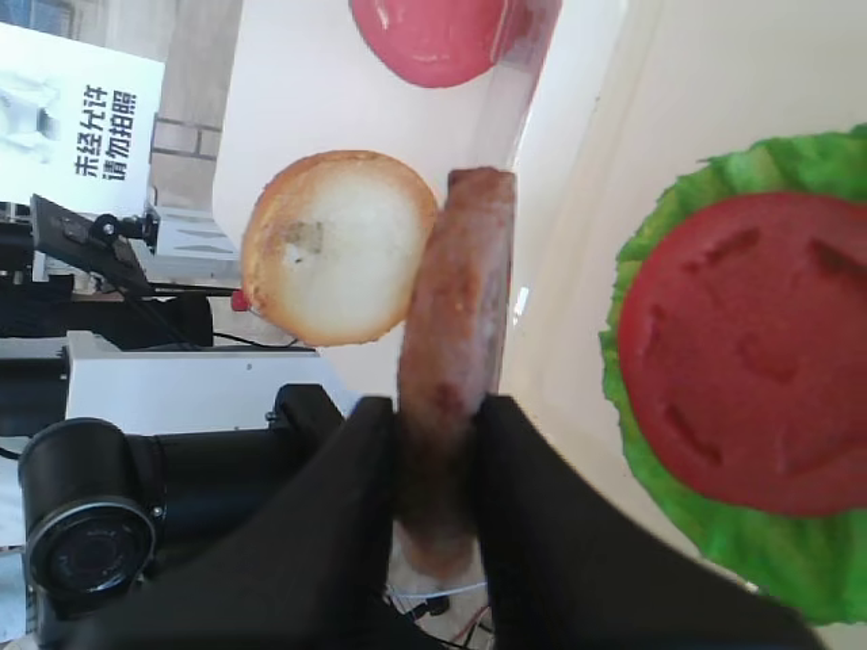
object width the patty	0.017 meters.
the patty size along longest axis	0.075 meters.
